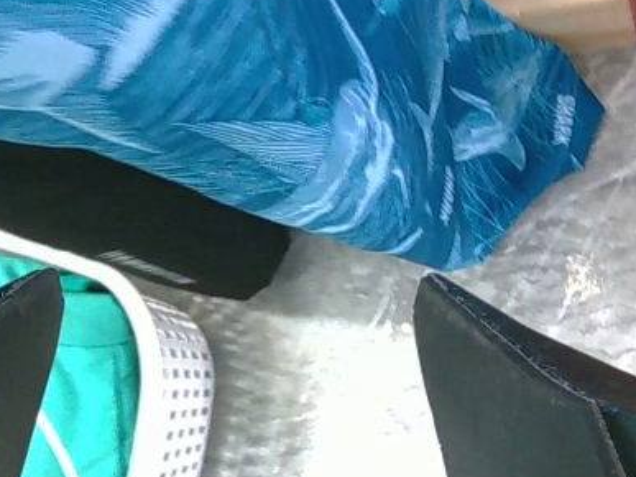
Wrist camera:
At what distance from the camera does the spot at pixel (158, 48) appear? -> around 13.7 centimetres
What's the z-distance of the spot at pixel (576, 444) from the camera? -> around 7.7 centimetres
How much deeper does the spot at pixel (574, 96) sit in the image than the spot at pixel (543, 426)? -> around 23.4 centimetres
